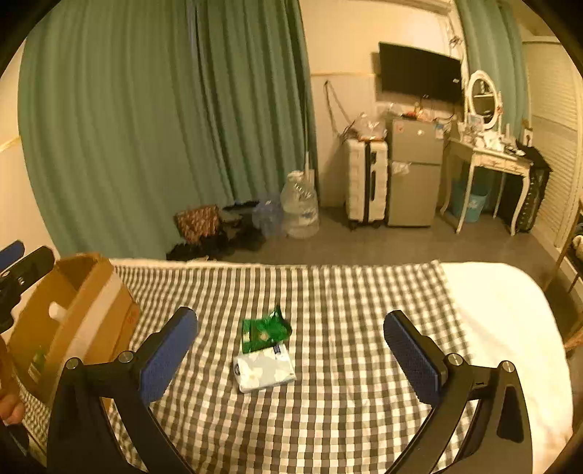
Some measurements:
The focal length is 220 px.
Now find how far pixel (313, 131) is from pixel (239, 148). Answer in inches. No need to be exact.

Estimated: 26 in.

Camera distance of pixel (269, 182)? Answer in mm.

1974 mm or so.

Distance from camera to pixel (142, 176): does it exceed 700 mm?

Yes.

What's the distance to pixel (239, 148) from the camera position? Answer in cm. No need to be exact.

Somewhere near 183 cm.

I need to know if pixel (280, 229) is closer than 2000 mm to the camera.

Yes.

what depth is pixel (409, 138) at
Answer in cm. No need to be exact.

Around 118 cm.

